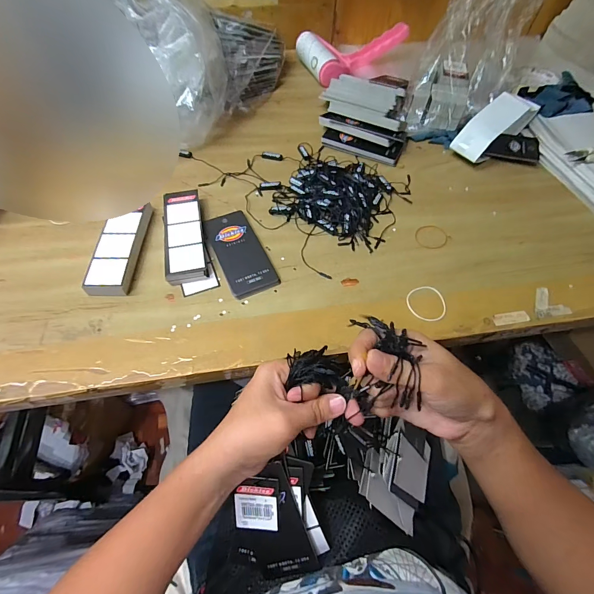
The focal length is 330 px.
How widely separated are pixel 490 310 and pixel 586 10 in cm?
65.8

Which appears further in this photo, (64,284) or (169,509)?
(64,284)

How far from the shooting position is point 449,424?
236mm

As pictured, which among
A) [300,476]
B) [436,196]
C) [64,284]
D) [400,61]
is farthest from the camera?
[400,61]

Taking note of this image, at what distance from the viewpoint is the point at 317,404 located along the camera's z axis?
0.24 m

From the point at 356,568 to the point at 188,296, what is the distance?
28.2cm

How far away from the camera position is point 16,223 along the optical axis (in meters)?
0.38

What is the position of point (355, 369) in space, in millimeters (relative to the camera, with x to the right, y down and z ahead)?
(39, 48, 220)

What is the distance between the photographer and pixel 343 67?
54.5 cm

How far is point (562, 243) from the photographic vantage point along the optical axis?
1.270 ft

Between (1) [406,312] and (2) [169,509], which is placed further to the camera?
(1) [406,312]

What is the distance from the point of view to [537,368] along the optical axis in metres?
0.78

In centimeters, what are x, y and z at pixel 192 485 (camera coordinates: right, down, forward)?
(-7.1, 12.8, 22.3)

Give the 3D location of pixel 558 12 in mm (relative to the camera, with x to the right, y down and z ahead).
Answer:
(505, -549, 635)

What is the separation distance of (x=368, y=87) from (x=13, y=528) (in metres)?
1.40

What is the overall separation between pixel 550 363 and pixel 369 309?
0.71 metres

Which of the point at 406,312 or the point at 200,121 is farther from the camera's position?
the point at 200,121

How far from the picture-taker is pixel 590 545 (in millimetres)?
236

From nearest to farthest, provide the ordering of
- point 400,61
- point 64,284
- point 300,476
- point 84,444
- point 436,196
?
point 300,476 → point 64,284 → point 436,196 → point 400,61 → point 84,444

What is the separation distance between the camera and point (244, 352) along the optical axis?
30.5 centimetres

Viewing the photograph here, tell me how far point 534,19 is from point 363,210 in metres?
0.65

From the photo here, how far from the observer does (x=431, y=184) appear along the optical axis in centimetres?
43.3

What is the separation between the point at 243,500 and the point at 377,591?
11.4 centimetres
